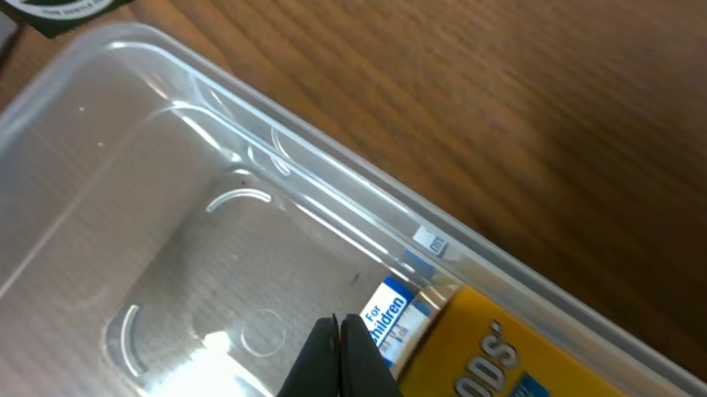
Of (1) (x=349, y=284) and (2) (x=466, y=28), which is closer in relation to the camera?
(1) (x=349, y=284)

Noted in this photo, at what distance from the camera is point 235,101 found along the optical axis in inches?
8.31

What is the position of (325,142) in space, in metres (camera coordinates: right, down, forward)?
(-0.014, -0.028, 0.205)

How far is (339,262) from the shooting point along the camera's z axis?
0.630ft

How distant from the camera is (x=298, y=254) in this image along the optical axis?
193mm

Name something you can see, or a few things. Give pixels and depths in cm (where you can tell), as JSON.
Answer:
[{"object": "blue-and-white box", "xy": [393, 321], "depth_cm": 17.7}, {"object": "tub", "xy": [318, 135], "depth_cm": 20.6}, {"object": "yellow box", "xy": [497, 378]}]

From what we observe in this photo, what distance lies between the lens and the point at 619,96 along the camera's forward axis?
206 millimetres

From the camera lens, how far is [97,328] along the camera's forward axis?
0.189 metres

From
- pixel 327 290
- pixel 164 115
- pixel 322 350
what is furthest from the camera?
pixel 164 115

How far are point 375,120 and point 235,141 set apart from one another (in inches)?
2.78

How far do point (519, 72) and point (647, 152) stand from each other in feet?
0.231

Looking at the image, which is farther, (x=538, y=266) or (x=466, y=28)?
(x=466, y=28)

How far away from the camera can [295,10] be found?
221 millimetres

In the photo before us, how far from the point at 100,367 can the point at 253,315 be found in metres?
0.075

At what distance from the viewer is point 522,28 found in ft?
0.705

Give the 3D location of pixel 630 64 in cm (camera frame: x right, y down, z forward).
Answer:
(13.8, -6.7, 20.9)

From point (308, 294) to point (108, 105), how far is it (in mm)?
146

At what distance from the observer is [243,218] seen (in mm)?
198
